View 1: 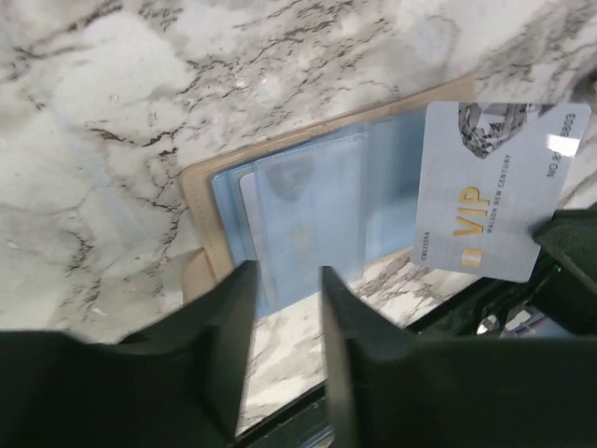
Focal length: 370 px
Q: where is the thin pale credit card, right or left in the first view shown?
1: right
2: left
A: 1: right
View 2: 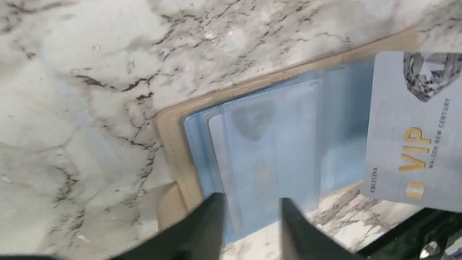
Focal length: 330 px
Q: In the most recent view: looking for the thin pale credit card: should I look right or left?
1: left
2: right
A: 2: right
